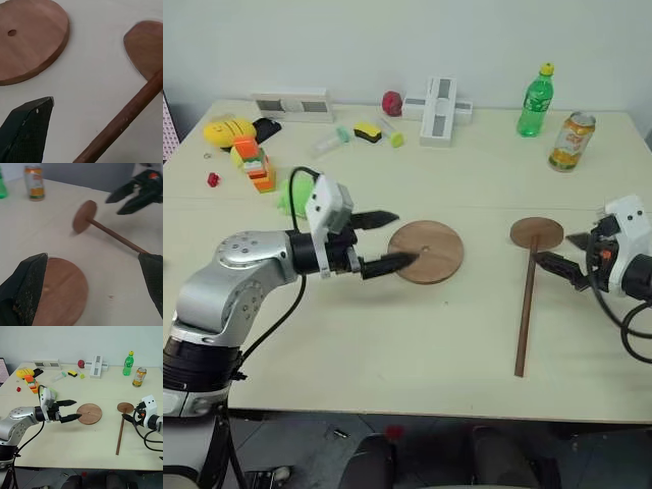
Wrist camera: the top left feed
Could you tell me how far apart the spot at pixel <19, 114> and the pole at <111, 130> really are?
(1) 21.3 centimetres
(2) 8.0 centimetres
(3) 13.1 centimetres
2
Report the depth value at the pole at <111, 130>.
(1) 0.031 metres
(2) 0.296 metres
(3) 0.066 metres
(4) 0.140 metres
4
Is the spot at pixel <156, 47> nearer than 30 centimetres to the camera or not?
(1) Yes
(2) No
1
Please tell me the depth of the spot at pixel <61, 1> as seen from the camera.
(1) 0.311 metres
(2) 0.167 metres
1
